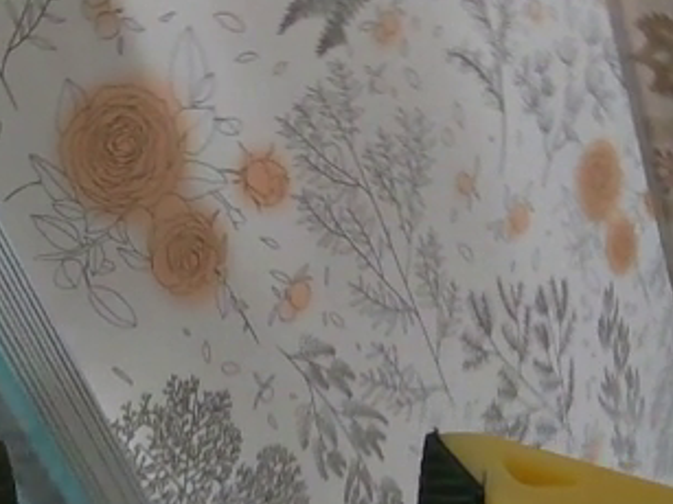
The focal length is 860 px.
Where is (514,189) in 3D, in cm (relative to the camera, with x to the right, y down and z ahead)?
(7.7, -2.8, 39.4)

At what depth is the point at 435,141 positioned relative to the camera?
35.4 centimetres

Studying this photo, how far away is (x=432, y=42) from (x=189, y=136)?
123mm

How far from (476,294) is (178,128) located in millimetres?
170

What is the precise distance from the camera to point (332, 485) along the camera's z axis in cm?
33.8

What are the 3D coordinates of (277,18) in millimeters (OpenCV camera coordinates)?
(-20, -80, 290)

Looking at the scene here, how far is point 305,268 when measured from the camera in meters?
0.31

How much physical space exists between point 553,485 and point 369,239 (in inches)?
9.99

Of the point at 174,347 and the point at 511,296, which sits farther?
the point at 511,296

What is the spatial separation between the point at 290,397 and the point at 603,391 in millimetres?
212

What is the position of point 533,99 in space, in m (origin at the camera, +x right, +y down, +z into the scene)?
(0.088, -0.069, 0.397)

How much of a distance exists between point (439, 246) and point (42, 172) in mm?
179

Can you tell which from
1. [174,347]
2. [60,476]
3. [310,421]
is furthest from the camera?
[310,421]

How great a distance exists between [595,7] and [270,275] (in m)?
0.23

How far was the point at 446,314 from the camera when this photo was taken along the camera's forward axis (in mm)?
372

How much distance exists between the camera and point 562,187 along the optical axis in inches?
16.56

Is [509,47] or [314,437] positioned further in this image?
[509,47]

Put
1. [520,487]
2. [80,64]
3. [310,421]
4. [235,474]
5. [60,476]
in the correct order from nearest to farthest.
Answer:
1. [520,487]
2. [60,476]
3. [80,64]
4. [235,474]
5. [310,421]

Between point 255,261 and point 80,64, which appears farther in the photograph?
point 255,261

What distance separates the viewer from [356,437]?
0.34 m

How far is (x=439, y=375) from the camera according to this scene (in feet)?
1.23

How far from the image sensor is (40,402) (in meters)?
0.12

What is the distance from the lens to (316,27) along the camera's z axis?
30.3cm
